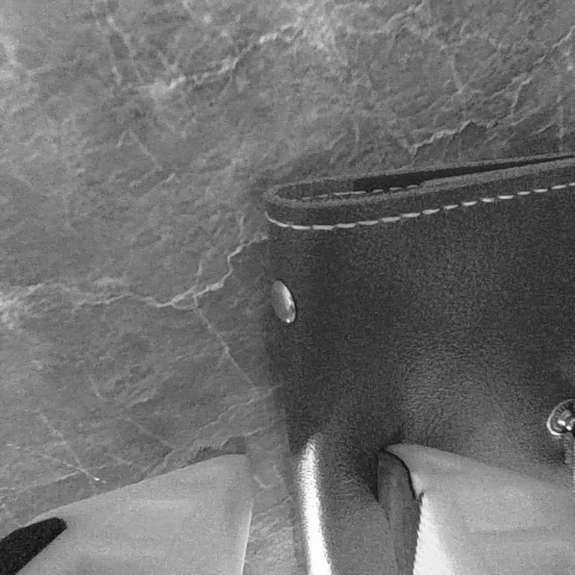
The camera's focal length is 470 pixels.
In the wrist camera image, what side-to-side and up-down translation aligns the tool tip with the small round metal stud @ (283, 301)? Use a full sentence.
For the TCP to aim directly at the small round metal stud @ (283, 301), the required in-plane correction is 0.6 centimeters to the left and 4.0 centimeters up.
